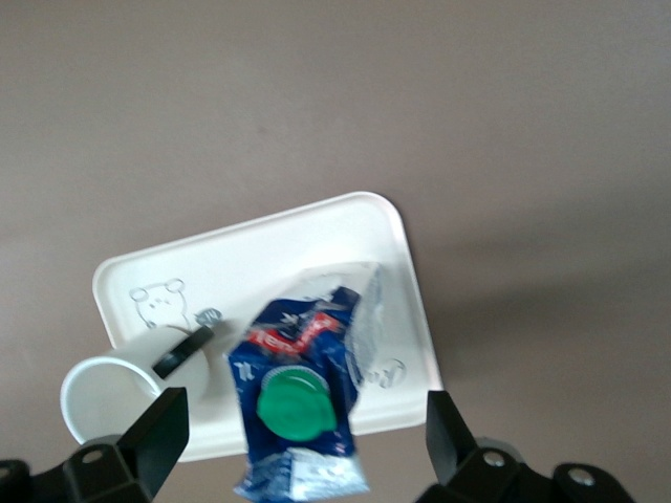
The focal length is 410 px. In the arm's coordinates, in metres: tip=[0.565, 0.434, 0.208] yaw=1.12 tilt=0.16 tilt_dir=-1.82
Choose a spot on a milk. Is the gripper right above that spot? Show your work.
Milk: at (304, 409)
Going straight down, the gripper lands at: (317, 386)
Gap right in the image ≈ -0.005 m
Gap up in the image ≈ -0.009 m
Image right, in the arm's axes = (cos(yaw), sin(yaw)) = (cos(1.12), sin(1.12)) = (0.436, 0.900)
Image up, in the arm's axes = (-sin(yaw), cos(yaw)) = (-0.900, 0.436)
Move = gap right × image right + gap up × image up = -0.005 × (0.436, 0.900) + (-0.009) × (-0.900, 0.436) = (0.006, -0.008) m
New position = tip + move = (0.565, 0.434) + (0.006, -0.008) = (0.571, 0.426) m
Length of the move = √(0.006² + (-0.008)²) = 0.010 m
Lined up (within 0.02 m)? 0.010 < 0.02, so yes
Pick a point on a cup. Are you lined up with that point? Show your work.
Cup: at (100, 398)
Going straight down, the gripper lands at: (317, 386)
Gap right in the image ≈ -0.228 m
Gap up in the image ≈ -0.096 m
Image right, in the arm's axes = (cos(yaw), sin(yaw)) = (cos(1.12), sin(1.12)) = (0.436, 0.900)
Image up, in the arm's axes = (-sin(yaw), cos(yaw)) = (-0.900, 0.436)
Move = gap right × image right + gap up × image up = -0.228 × (0.436, 0.900) + (-0.096) × (-0.900, 0.436) = (-0.013, -0.247) m
New position = tip + move = (0.565, 0.434) + (-0.013, -0.247) = (0.552, 0.187) m
Length of the move = √((-0.013)² + (-0.247)²) = 0.247 m
Lined up (within 0.02 m)? 0.247 ≥ 0.02, so no
